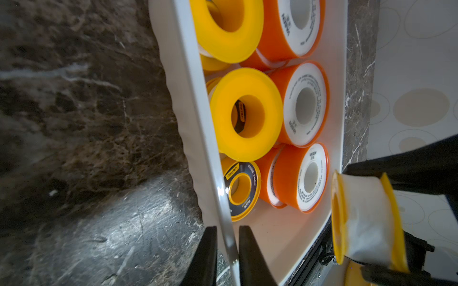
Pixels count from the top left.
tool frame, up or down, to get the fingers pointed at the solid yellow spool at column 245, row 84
To aim directly at the solid yellow spool at column 245, row 84, the end effector must shift, in its own frame, up.
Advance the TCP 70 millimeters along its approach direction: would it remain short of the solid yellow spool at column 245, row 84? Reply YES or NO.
NO.
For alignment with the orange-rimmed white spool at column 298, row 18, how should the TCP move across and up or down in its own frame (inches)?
Move the gripper 2.3 inches right and 4.5 inches up.
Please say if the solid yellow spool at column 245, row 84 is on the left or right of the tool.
Right, no doubt.
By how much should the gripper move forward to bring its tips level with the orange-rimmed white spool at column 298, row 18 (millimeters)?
99 millimeters more.
